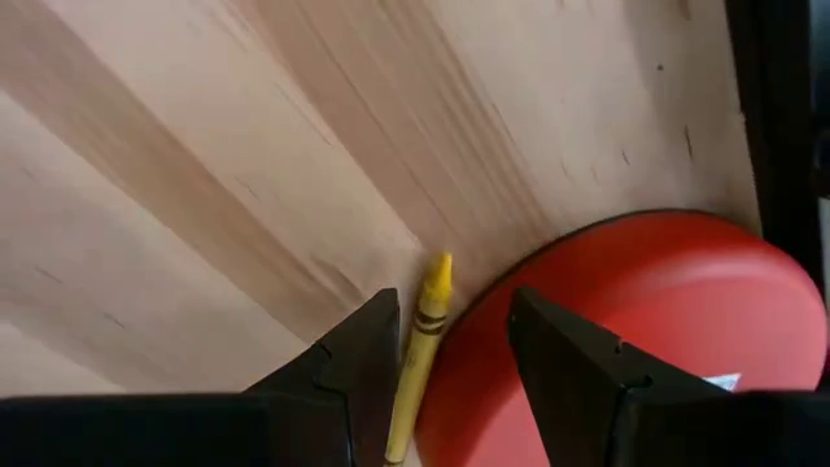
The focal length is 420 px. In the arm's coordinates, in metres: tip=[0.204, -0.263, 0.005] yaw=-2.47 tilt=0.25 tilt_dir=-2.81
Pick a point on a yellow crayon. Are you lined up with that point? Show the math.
Yellow crayon: at (433, 304)
Going straight down, the gripper lands at: (448, 275)
Gap right in the image ≈ -0.005 m
Gap up in the image ≈ -0.008 m
Image right, in the arm's axes = (cos(yaw), sin(yaw)) = (cos(-2.47), sin(-2.47)) = (-0.783, -0.622)
Image up, in the arm's axes = (-sin(yaw), cos(yaw)) = (0.622, -0.783)
Move = gap right × image right + gap up × image up = -0.005 × (-0.783, -0.622) + (-0.008) × (0.622, -0.783) = (-0.001, 0.009) m
Target = tip + move = (0.204, -0.263) + (-0.001, 0.009) = (0.203, -0.254) m
Distance to move = √((-0.001)² + 0.009²) = 0.009 m
Lined up (within 0.02 m)? 0.009 < 0.02, so yes
